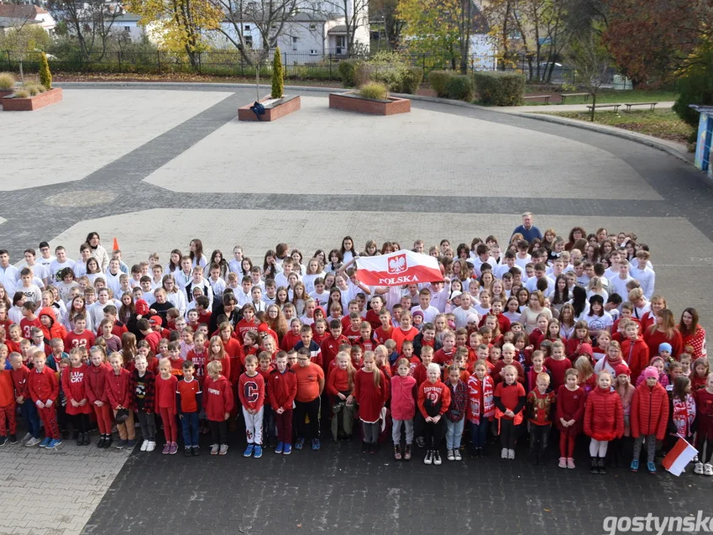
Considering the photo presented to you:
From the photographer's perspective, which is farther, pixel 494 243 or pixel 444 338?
pixel 494 243

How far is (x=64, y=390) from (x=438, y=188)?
1274 cm

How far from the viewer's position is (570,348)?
346 inches

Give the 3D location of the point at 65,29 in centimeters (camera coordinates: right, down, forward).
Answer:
(-2139, -1745, 5446)

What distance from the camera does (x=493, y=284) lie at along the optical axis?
998 centimetres

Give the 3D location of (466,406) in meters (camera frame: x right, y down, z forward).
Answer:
(1.15, 1.46, 8.08)

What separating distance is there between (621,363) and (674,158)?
54.4ft

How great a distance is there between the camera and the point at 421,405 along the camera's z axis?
8086mm

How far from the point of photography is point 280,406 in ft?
27.2

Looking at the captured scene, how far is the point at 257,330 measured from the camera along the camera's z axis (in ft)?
29.3

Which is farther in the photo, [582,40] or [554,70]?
[554,70]

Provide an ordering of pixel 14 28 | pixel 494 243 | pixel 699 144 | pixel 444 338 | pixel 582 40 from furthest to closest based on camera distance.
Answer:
pixel 14 28 > pixel 582 40 > pixel 699 144 > pixel 494 243 > pixel 444 338

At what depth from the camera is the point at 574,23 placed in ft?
130

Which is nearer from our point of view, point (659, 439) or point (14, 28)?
point (659, 439)

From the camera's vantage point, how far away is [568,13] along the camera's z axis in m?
40.1

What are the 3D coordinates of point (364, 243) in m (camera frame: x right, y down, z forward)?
(0.16, -0.47, 15.18)

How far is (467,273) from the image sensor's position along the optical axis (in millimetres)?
10591

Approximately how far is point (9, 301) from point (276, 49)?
2430cm

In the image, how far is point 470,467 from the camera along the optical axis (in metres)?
8.12

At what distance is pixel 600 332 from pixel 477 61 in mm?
43464

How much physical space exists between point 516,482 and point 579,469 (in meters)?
0.75

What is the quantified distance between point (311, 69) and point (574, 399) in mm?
36822

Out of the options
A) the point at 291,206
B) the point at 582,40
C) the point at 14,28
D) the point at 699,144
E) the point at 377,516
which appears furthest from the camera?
the point at 14,28
